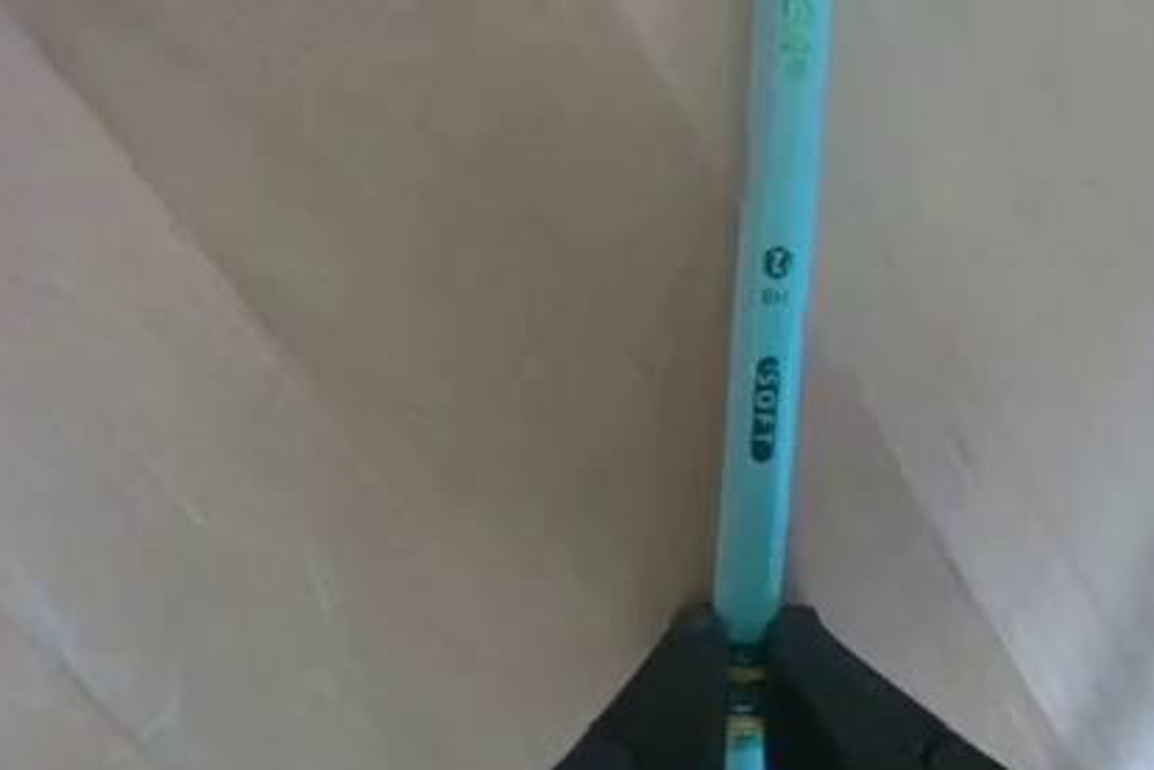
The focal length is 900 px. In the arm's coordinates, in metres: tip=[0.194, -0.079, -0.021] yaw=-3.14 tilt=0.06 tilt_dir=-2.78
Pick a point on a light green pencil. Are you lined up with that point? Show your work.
Light green pencil: pixel (770, 308)
Going straight down, the gripper lands at: (741, 658)
Gap right in the picture ≈ 0.000 m
Gap up in the picture ≈ 0.043 m
Picture right, in the arm's axes = (cos(yaw), sin(yaw)) = (cos(-3.14), sin(-3.14)) = (-1.000, -0.002)
Picture up, in the arm's axes = (-sin(yaw), cos(yaw)) = (0.002, -1.000)
Move = gap right * picture right + gap up * picture up = 0.000 * (-1.000, -0.002) + 0.043 * (0.002, -1.000) = (0.000, -0.043) m
Goal = tip + move = (0.194, -0.079) + (0.000, -0.043) = (0.194, -0.122) m
Length of the move = sqrt(0.000^2 + (-0.043)^2) = 0.043 m
Lined up (within 0.02 m)? 0.043 >= 0.02, so no
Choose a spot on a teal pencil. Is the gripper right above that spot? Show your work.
Teal pencil: pixel (751, 570)
Going straight down, the gripper lands at: (741, 658)
Gap right in the picture ≈ -0.001 m
Gap up in the picture ≈ 0.016 m
Picture right, in the arm's axes = (cos(yaw), sin(yaw)) = (cos(-3.14), sin(-3.14)) = (-1.000, -0.002)
Picture up, in the arm's axes = (-sin(yaw), cos(yaw)) = (0.002, -1.000)
Move = gap right * picture right + gap up * picture up = -0.001 * (-1.000, -0.002) + 0.016 * (0.002, -1.000) = (0.001, -0.016) m
Goal = tip + move = (0.194, -0.079) + (0.001, -0.016) = (0.195, -0.095) m
Length of the move = sqrt(0.001^2 + (-0.016)^2) = 0.016 m
Lined up (within 0.02 m)? 0.016 < 0.02, so yes
